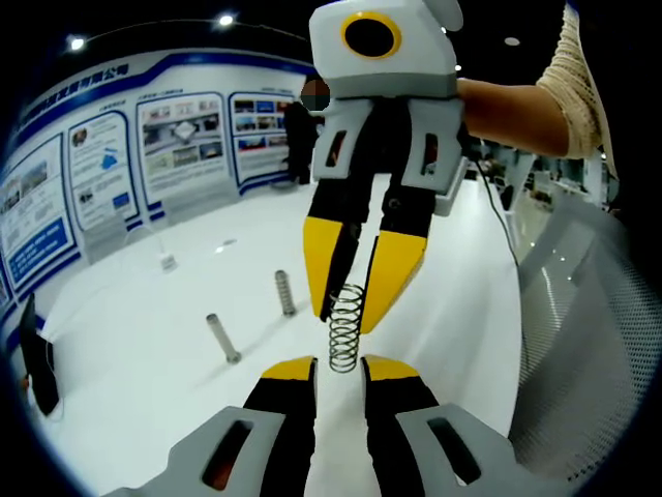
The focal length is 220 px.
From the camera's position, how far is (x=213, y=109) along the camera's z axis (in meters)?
1.591

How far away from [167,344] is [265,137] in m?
2.504

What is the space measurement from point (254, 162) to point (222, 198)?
1366mm

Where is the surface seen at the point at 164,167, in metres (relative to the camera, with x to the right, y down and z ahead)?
(-1.532, -0.784, 1.427)

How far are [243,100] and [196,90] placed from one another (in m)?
0.573

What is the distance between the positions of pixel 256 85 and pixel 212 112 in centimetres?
63.6

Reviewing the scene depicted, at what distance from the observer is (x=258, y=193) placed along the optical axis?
230.3 centimetres

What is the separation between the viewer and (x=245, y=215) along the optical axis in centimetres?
75.4

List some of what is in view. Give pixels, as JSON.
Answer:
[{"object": "small metal spring", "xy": [345, 326]}]

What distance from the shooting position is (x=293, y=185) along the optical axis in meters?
1.141

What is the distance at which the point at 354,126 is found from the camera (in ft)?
0.349

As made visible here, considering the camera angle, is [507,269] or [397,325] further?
[507,269]

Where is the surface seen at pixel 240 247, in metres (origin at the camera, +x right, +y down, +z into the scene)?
(-0.212, -0.014, 0.462)

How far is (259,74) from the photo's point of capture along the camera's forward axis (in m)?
1.786

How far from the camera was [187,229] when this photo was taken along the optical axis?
2.332 ft

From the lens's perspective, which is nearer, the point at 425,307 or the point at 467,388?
the point at 467,388

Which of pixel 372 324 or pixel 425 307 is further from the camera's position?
pixel 425 307

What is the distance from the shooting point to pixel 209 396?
0.479ft
